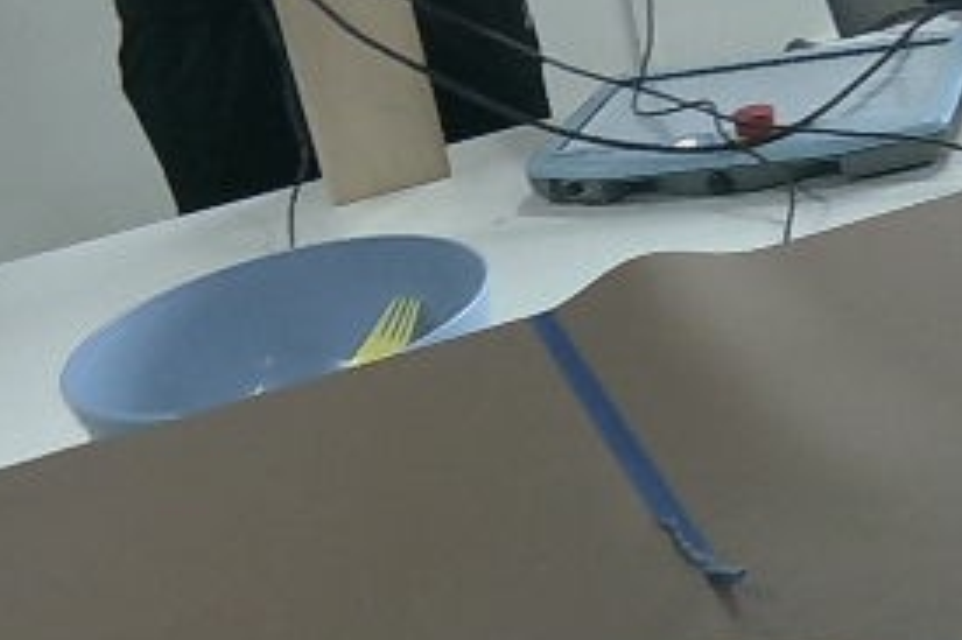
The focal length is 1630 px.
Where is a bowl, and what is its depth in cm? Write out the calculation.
Position in the image: (264, 323)
Opposite edges: (60, 386), (482, 260)
Apparent size = √((482 − 60)² + (386 − 260)²) = 440 px
Real size ≈ 19.7 cm
Distance from the camera = focal length × real size / apparent size = 1630 × 19.7 / 440 = 73.0 cm
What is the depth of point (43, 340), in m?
1.07
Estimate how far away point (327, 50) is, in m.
1.18
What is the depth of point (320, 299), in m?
0.82
